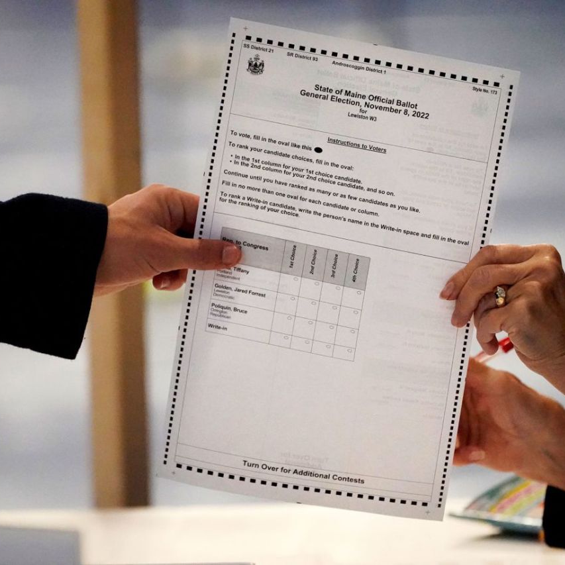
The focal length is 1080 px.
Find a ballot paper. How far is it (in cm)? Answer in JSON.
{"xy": [334, 271], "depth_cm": 81.1}
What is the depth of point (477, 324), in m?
0.817
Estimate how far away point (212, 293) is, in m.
0.812
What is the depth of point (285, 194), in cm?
80.8
